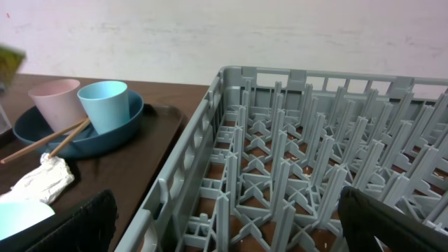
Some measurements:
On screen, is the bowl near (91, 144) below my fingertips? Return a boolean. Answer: False.
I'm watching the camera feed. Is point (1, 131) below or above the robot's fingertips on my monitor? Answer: Above.
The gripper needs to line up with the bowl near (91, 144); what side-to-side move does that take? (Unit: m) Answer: 0.197 metres left.
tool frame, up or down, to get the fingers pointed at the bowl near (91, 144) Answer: Down.
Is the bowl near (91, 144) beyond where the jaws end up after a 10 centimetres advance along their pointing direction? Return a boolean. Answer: True
